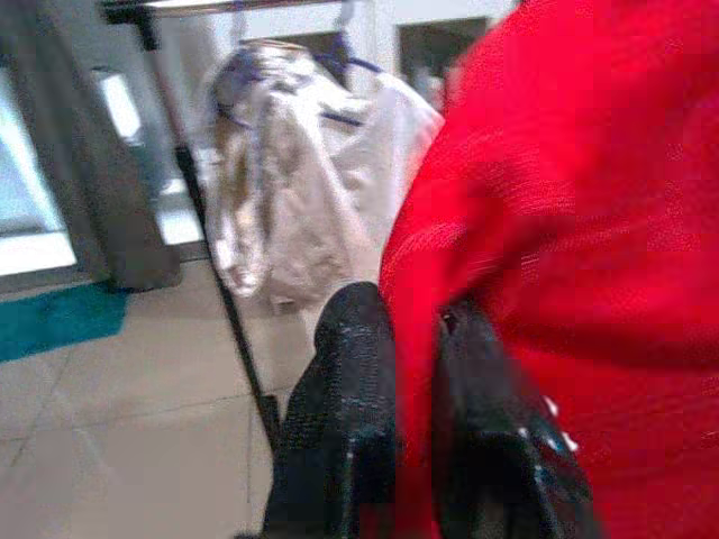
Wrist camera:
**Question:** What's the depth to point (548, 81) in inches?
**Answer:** 4

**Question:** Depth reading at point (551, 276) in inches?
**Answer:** 3

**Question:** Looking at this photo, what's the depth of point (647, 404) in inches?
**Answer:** 3

